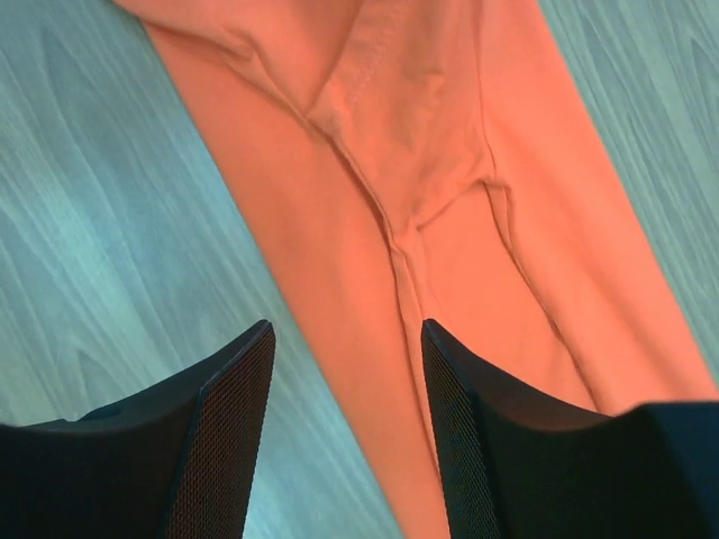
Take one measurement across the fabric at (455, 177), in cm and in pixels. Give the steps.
Physical size ≈ 23.1 cm
Edges: (273, 273), (584, 111)
Size in pixels = sqrt((584 - 273)^2 + (273 - 111)^2) = 351 px
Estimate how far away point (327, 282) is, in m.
0.26
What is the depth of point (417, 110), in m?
0.27
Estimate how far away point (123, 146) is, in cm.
24.7
